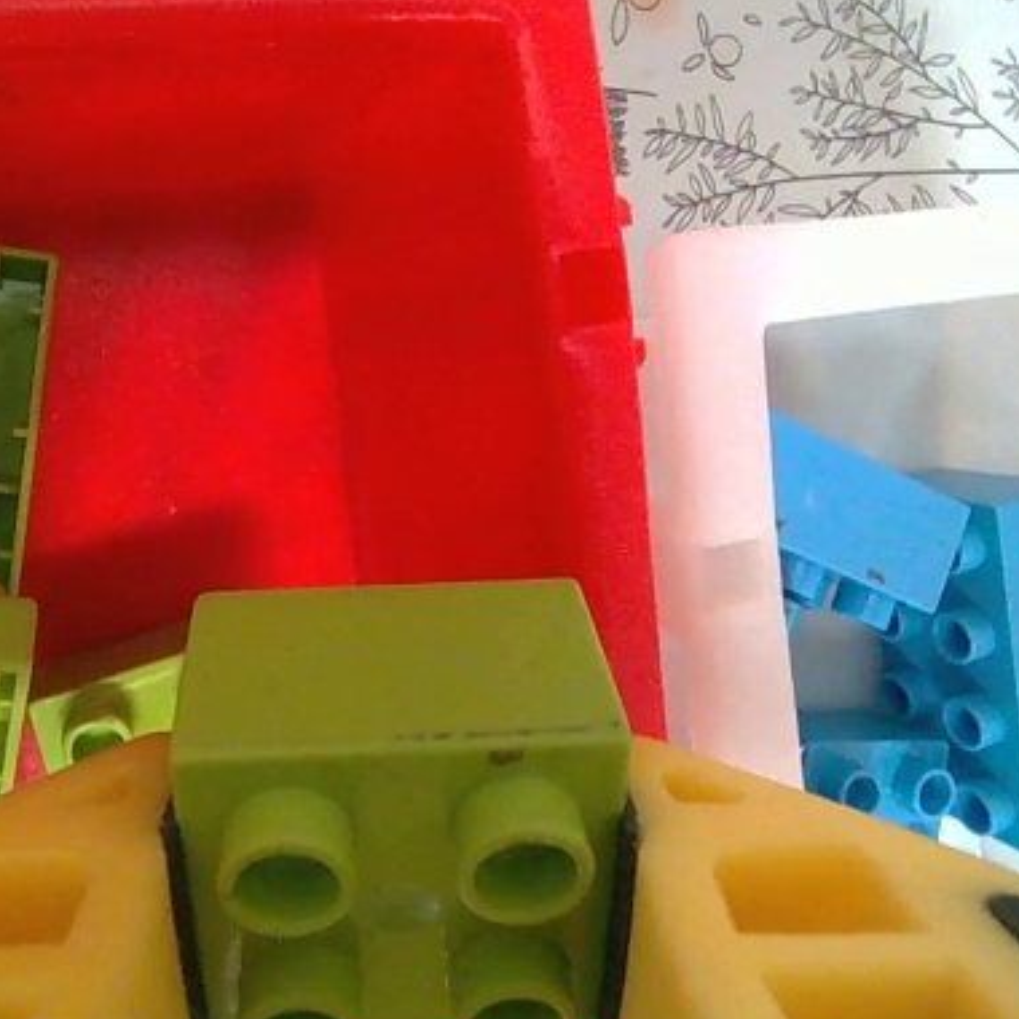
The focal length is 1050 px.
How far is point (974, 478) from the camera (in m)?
0.193
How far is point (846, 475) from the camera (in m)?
0.164
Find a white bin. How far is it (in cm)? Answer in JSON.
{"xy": [800, 264], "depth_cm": 10.9}
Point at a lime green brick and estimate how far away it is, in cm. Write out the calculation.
Position in the image: (398, 693)
Edge pixels: (172, 815), (631, 815)
Size in the image = 631 - 172 = 459 px
Physical size ≈ 3.3 cm
Distance from the camera = focal length * physical size / size in the image = 1050 * 3.3 / 459 = 7.5 cm
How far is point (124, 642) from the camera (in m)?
0.160
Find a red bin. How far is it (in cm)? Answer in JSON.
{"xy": [49, 60], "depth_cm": 9.4}
